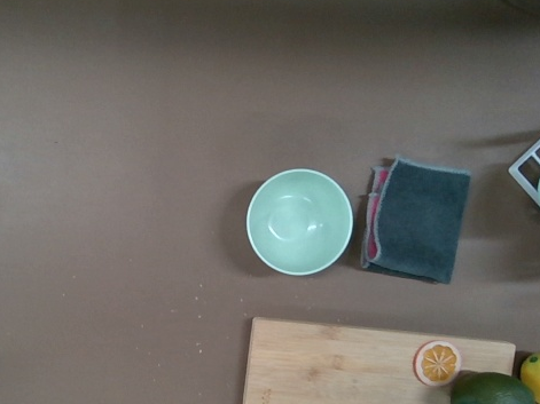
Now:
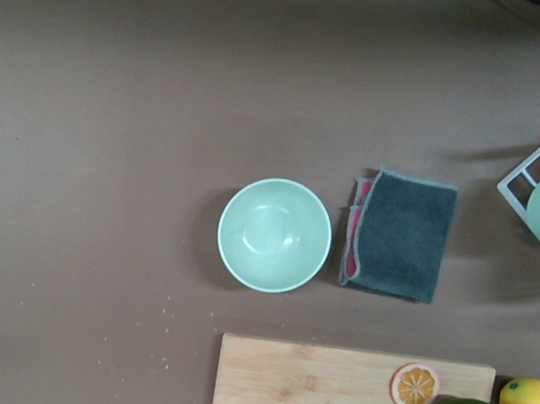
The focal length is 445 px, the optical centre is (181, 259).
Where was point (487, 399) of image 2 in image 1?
[509, 373]
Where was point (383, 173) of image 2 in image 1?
[399, 161]
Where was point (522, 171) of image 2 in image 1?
[532, 154]
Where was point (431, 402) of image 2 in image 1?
[454, 378]
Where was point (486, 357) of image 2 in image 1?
[506, 333]
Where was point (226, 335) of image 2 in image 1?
[256, 319]
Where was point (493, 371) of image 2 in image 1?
[513, 346]
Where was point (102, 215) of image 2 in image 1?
[137, 210]
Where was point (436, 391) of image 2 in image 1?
[458, 368]
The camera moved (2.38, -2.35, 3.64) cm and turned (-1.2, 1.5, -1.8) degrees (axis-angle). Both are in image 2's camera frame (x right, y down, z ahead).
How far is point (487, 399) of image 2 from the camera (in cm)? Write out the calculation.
Same point in image 1: (509, 373)
Lens distortion: small
Corrected for the turn = (509, 373) rotated by (1.2, -1.5, 1.8) degrees = (486, 371)
Parallax in y = 371 - 399 = -28 px
Pixels from centre = 371 - 259 = 112 px
Depth = (focal length × move down - pixels from centre × move ahead) / parallax = (445 × (-2.35) - 112 × 3.64) / (-28) = (-1045.75 - 407.68) / (-28) = -1453.43 / (-28) = 51.9 cm
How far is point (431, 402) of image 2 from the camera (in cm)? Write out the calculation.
Same point in image 1: (454, 378)
Lens distortion: small
Corrected for the turn = (454, 378) rotated by (1.2, -1.5, 1.8) degrees = (433, 374)
Parallax in y = 374 - 402 = -28 px
Pixels from centre = 374 - 259 = 115 px
Depth = (focal length × move down - pixels from centre × move ahead) / parallax = (445 × (-2.35) - 115 × 3.64) / (-28) = (-1045.75 - 418.6) / (-28) = -1464.35 / (-28) = 52.3 cm
